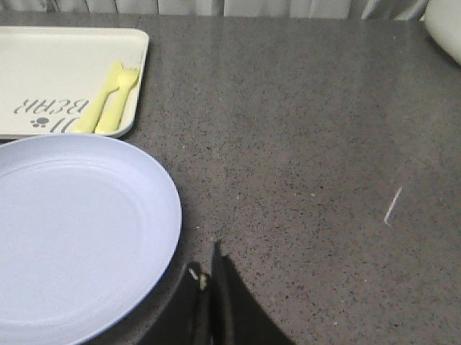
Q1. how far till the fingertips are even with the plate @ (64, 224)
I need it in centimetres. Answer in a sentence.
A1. Counting only the direction the gripper points, the plate @ (64, 224) is ahead of the jaw tips by 21.7 centimetres.

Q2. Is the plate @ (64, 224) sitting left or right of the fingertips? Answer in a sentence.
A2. Aligning the TCP with the plate @ (64, 224) requires a shift to the left.

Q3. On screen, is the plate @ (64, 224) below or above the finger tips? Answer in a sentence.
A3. The plate @ (64, 224) appears above the finger tips in the photo.

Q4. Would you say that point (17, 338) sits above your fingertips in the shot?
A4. No.

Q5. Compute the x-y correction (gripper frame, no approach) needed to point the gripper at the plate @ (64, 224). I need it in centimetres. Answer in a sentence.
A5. To center the plate @ (64, 224) on the tool axis, the gripper moves 12.7 centimetres to the left and 8.7 centimetres down.

